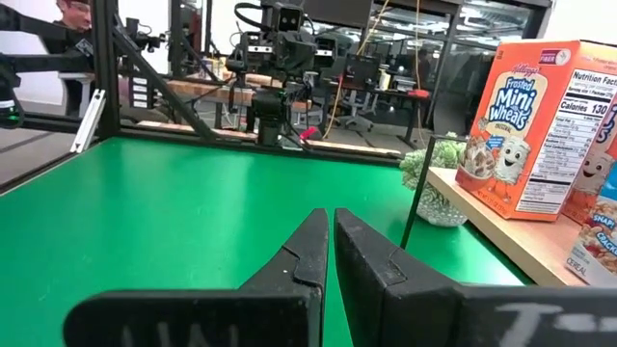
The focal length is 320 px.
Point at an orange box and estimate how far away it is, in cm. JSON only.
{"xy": [529, 126], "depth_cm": 21.8}
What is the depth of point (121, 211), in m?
0.500
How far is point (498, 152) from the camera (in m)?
0.246
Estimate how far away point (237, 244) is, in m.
0.468
